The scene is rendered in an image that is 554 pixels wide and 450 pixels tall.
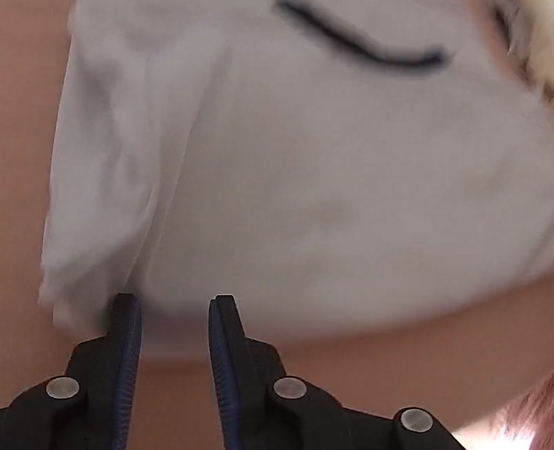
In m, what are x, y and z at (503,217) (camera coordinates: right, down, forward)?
(0.153, -0.003, 0.255)

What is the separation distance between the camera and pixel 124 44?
0.175 meters

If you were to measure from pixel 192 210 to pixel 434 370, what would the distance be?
0.473 ft

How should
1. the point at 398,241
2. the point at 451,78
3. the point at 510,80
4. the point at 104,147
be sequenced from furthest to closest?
the point at 510,80 > the point at 451,78 > the point at 398,241 > the point at 104,147

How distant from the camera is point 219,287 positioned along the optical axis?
15.4 cm

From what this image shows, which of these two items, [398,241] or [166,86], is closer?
[166,86]

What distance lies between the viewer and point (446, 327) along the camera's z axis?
0.211 m

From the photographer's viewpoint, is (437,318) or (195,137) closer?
(195,137)

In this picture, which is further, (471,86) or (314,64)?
(471,86)

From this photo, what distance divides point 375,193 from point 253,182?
6.7 centimetres

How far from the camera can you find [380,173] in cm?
21.7

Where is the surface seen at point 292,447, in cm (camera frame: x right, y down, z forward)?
(0.5, 4.1, 7.1)

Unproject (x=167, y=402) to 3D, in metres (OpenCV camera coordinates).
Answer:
(-0.035, 0.062, 0.134)

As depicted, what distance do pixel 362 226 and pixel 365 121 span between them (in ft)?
0.219

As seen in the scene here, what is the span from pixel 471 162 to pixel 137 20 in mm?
222

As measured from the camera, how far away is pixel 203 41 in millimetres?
197

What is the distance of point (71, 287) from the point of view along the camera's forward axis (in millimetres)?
122

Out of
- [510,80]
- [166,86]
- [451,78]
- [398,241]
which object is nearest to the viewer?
[166,86]

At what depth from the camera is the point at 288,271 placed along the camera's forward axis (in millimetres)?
170

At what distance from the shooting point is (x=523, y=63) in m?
0.444

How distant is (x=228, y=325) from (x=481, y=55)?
40.0cm

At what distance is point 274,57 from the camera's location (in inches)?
8.50

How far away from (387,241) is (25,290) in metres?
0.156
